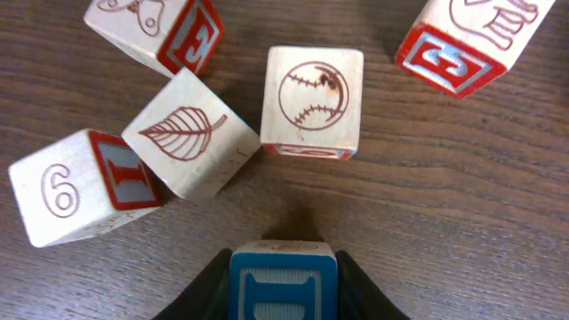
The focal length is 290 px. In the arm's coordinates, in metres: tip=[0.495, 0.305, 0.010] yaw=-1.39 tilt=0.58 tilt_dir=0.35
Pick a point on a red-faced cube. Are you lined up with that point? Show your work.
Red-faced cube: at (468, 36)
Going straight down, the gripper lands at: (281, 264)
Error right in the picture ≈ 0.056 m
Error up in the picture ≈ 0.068 m
Picture right, in the arm's axes = (cos(yaw), sin(yaw)) = (cos(-1.39), sin(-1.39)) = (0.180, -0.984)
Picture up, in the arm's axes = (-sin(yaw), cos(yaw)) = (0.984, 0.180)
Move = error right × picture right + error up × picture up = 0.056 × (0.180, -0.984) + 0.068 × (0.984, 0.180) = (0.077, -0.043) m
Target = tip + move = (0.495, 0.305) + (0.077, -0.043) = (0.572, 0.262) m
Length of the move = √(0.077² + (-0.043)²) = 0.088 m
Lined up (within 0.02 m)? 0.088 ≥ 0.02, so no
